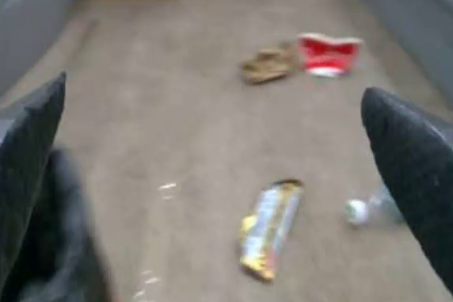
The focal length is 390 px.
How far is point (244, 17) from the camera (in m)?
1.251
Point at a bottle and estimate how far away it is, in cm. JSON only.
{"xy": [379, 211], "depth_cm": 63.4}
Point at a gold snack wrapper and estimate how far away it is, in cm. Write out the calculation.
Pixel: (266, 228)
Endpoints: (250, 272), (281, 180)
Span in the image = √((281 - 250)² + (272 - 180)²) = 97 px
Physical span ≈ 16.3 cm
Distance = focal length × physical span / span in the image = 390 × 16.3 / 97 = 65.5 cm
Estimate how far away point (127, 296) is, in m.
0.545
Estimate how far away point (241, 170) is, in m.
0.718
